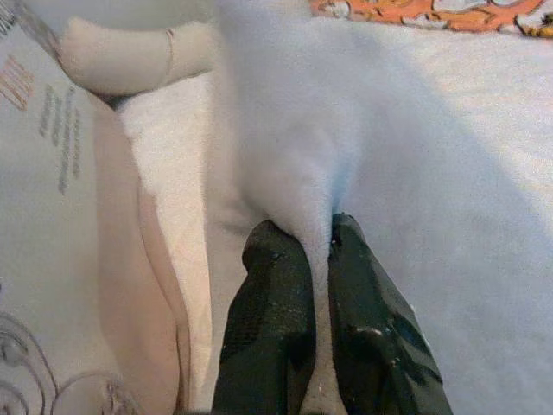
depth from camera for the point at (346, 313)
0.063 m

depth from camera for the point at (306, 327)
0.062 m

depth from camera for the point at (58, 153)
0.454 m

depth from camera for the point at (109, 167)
0.603 m

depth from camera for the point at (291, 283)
0.068 m

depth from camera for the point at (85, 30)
0.880 m

